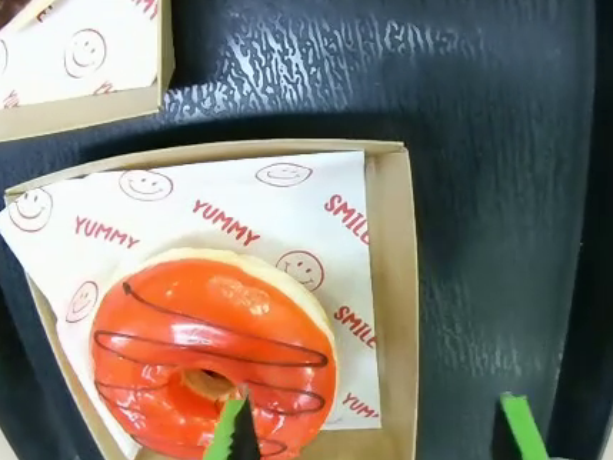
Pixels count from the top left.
Input: Along the viewing direction, how far away is the point at [153, 37]? Report lengths in inches.
Output: 6.1 inches or so.
Input: The point at [306, 213] nearer to the lens than the point at [447, 359]? Write 1 for yes and 0 for no.
Output: 1
Input: Check whether the distance from the camera to the pebbled black plastic tray located at [477, 136] exceeds 10 inches. Write 1 for yes and 0 for no.
Output: 0
Input: From this vantage point, how far off is the point at [587, 152]? Report lengths in inches.
Output: 6.4 inches, roughly.
